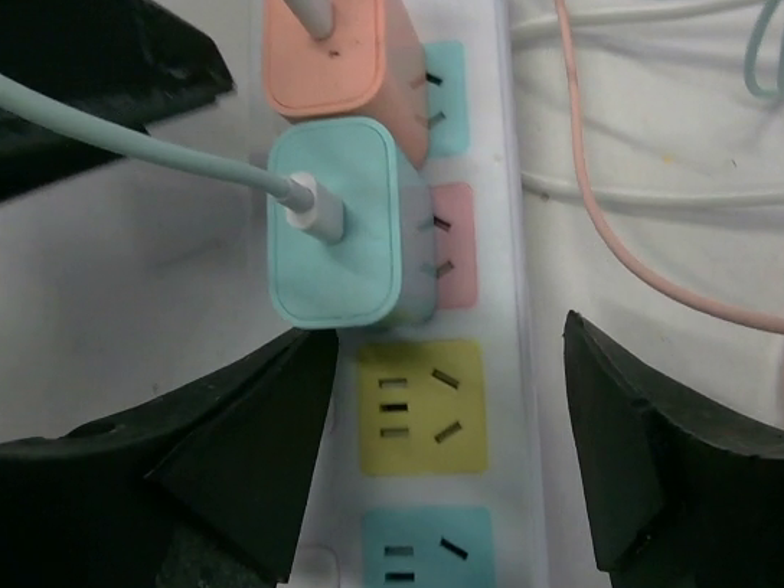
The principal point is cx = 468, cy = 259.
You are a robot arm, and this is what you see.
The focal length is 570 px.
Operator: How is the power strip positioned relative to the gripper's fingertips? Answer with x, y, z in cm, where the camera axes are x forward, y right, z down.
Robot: (-0.7, -0.5, 4.4)
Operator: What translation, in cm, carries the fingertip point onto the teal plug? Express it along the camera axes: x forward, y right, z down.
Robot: (-4.1, -1.3, -1.5)
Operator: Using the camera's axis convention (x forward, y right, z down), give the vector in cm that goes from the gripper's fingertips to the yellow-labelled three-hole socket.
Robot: (-0.3, -0.7, 1.6)
